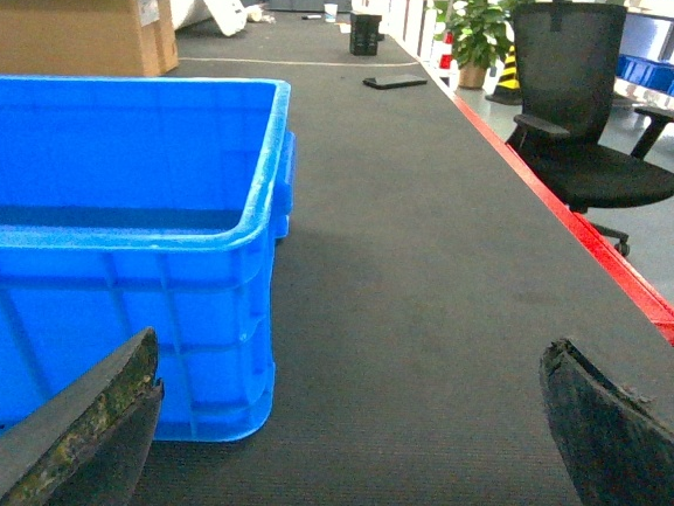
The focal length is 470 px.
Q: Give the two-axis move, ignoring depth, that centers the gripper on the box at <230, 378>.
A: left 6.1 cm and down 15.6 cm
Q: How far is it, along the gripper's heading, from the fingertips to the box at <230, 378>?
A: roughly 13.4 cm
